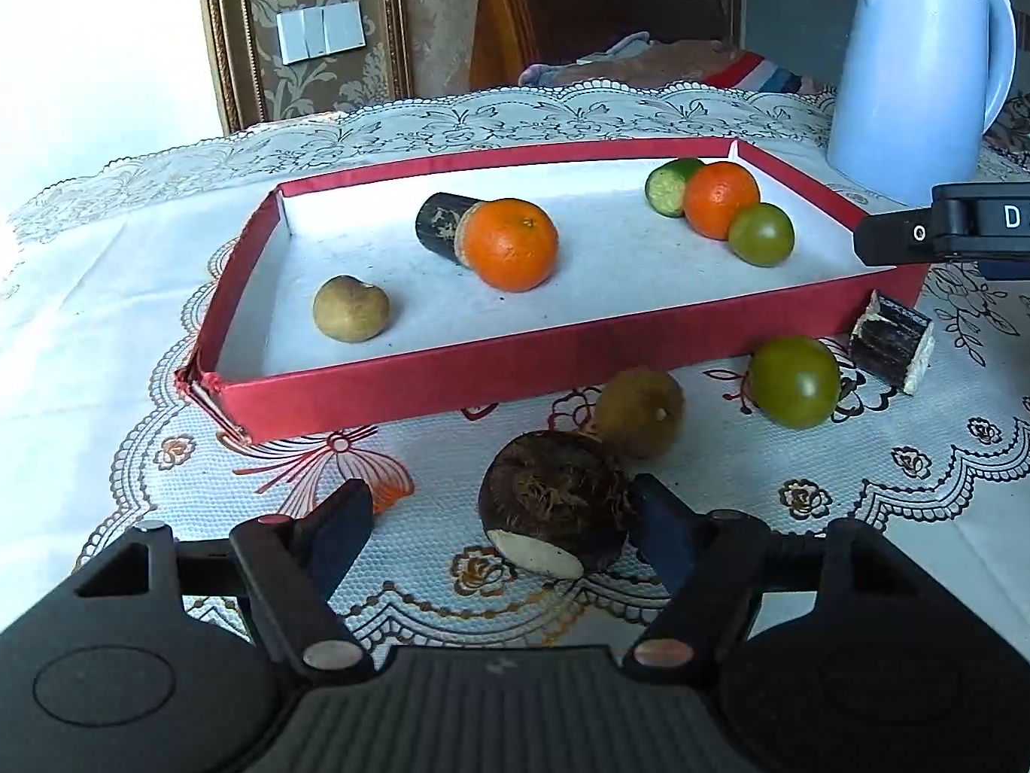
**Question:** The tan round fruit at pixel <348, 306> less wide than 0.01 meters?
A. Yes
B. No
**Answer:** B

**Question:** Distance of the cucumber slice at pixel <666, 181> relative to the tan round fruit at pixel <348, 306>?
A. 0.196 meters
B. 0.047 meters
C. 0.400 meters
D. 0.096 meters
**Answer:** A

**Question:** Depth-wise, which is further back, the red-rimmed white tray or the tan round fruit at pixel <348, 306>?
A. the tan round fruit
B. the red-rimmed white tray
**Answer:** B

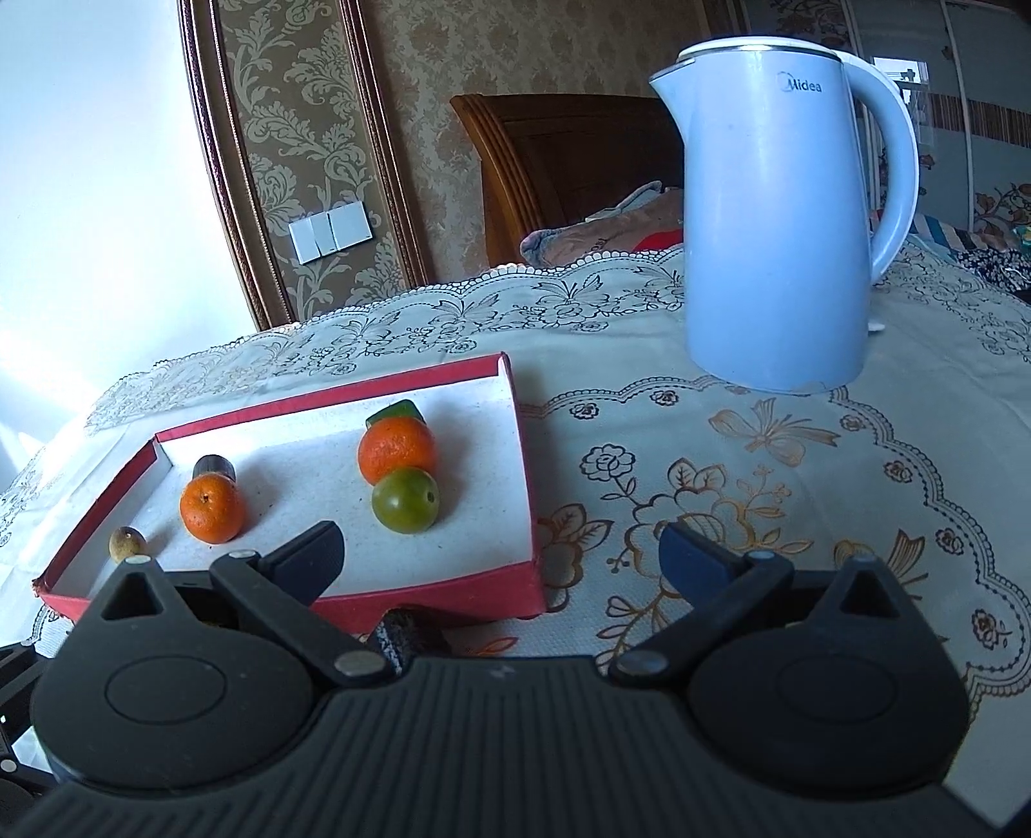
**Question:** The green round fruit at pixel <406, 499> less wide than 0.075 meters?
A. Yes
B. No
**Answer:** A

**Question:** Distance of the tray at pixel <388, 574> relative to the green round fruit at pixel <406, 499>?
A. 0.021 meters
B. 0.038 meters
**Answer:** B

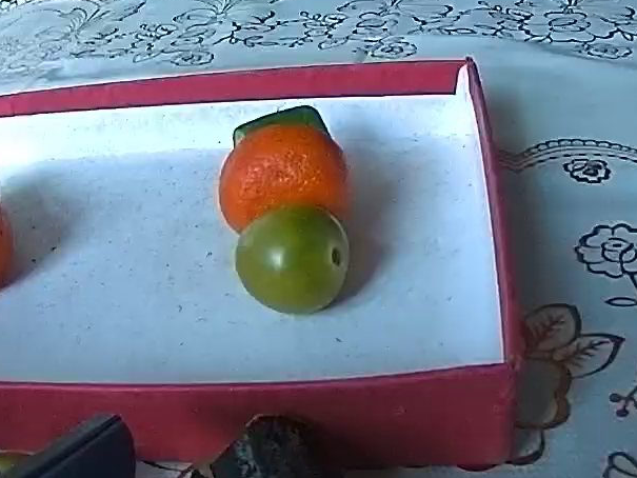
**Question:** Distance of the green round fruit at pixel <295, 250> relative to the tray at pixel <125, 311>?
A. 0.009 meters
B. 0.035 meters
C. 0.067 meters
D. 0.018 meters
**Answer:** C

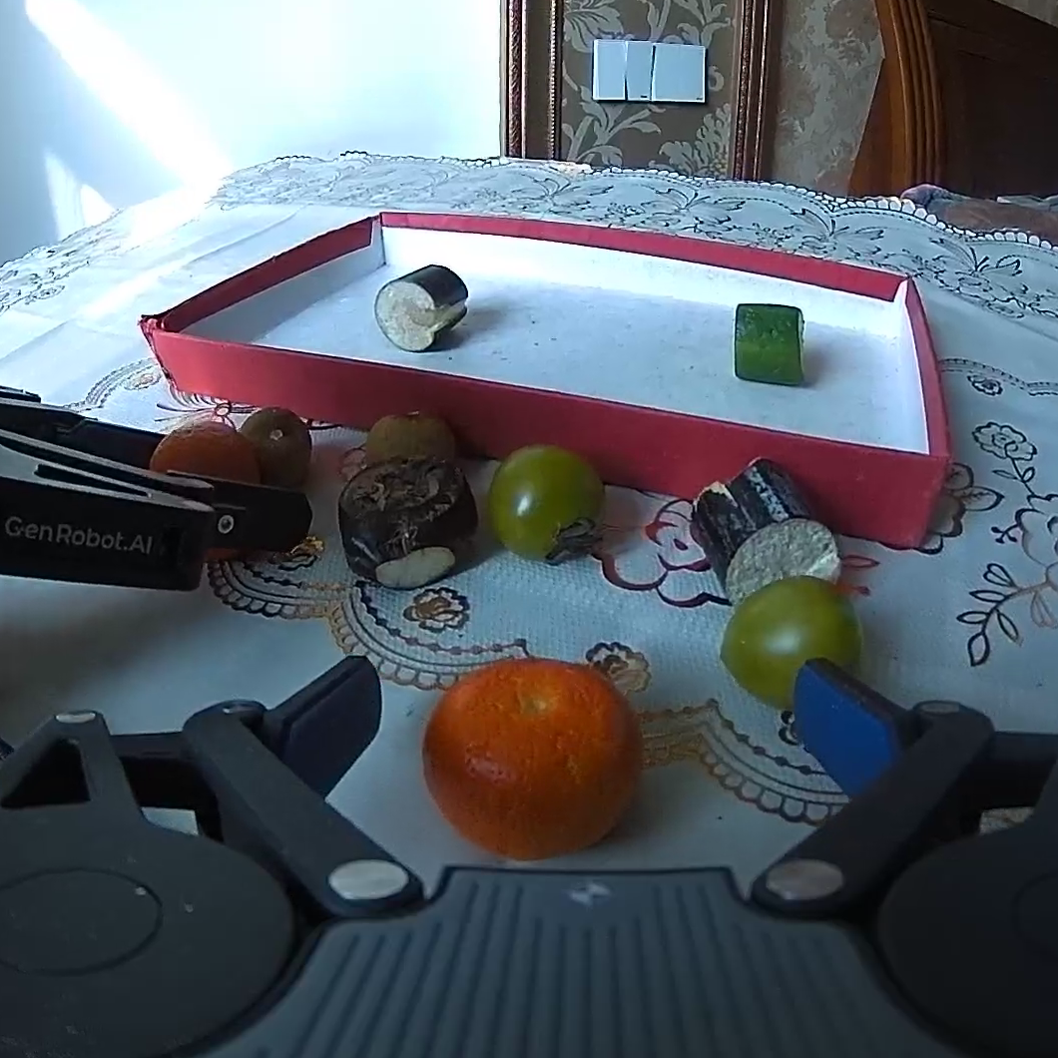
**Question:** Distance of the red tray at pixel <595, 337> relative to the green tomato at pixel <545, 499>?
A. 0.037 meters
B. 0.158 meters
C. 0.076 meters
**Answer:** B

